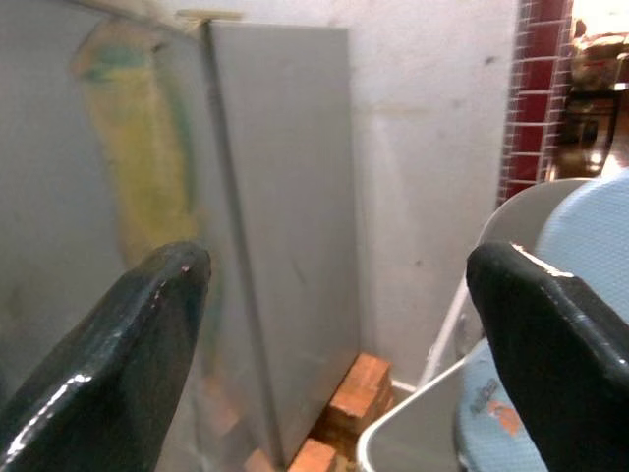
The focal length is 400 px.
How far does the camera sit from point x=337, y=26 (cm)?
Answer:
80.6 centimeters.
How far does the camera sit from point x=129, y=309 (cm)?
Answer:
6.6 centimeters.
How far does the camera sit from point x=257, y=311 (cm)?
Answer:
62.1 centimeters.
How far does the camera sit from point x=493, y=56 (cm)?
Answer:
64.9 centimeters.
